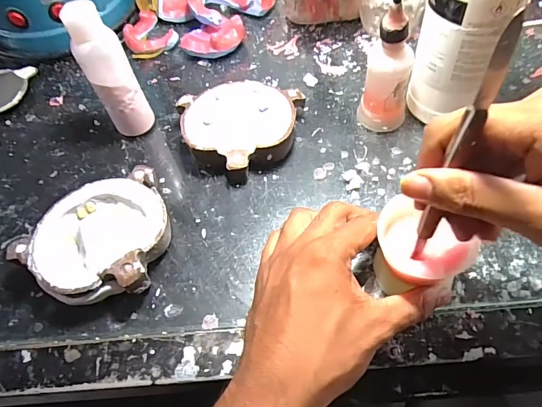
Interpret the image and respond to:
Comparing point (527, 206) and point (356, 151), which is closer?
point (527, 206)

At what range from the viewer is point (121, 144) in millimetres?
391

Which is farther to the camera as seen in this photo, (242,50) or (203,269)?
(242,50)

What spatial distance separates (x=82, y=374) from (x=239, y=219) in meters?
0.153

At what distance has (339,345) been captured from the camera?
0.722 ft

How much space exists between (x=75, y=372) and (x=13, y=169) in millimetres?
211

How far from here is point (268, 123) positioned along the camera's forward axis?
13.71 inches

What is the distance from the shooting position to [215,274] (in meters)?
0.306

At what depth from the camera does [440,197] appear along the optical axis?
0.190 m

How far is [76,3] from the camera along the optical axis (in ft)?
1.002

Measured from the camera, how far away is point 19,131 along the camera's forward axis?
41.4 centimetres

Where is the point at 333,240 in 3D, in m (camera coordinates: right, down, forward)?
(0.038, 0.022, 0.242)

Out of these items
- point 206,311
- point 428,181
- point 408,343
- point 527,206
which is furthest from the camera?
point 206,311

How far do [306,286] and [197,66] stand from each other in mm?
313

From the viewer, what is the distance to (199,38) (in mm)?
445

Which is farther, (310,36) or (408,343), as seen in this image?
(310,36)

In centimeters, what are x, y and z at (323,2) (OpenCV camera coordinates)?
(5.9, -22.6, 45.1)

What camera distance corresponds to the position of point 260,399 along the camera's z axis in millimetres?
215

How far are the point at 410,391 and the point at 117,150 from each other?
0.355m

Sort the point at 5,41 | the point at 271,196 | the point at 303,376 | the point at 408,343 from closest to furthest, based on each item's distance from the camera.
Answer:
1. the point at 303,376
2. the point at 408,343
3. the point at 271,196
4. the point at 5,41

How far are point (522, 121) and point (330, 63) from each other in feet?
0.957

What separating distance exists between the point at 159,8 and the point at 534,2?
44.3 centimetres

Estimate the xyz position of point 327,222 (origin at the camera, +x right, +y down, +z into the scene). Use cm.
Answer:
(3.8, 1.3, 27.0)
